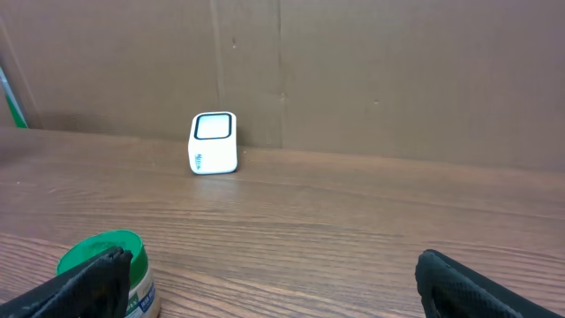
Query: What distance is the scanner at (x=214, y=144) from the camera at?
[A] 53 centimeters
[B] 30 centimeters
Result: A
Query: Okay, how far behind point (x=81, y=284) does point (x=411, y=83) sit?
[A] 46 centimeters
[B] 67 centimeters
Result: A
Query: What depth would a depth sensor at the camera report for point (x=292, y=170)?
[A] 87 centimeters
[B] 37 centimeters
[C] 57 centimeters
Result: C
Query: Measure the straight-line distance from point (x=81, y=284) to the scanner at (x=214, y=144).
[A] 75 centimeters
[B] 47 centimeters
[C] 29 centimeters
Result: B
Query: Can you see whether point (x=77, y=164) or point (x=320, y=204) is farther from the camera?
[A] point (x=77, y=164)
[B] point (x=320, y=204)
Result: A
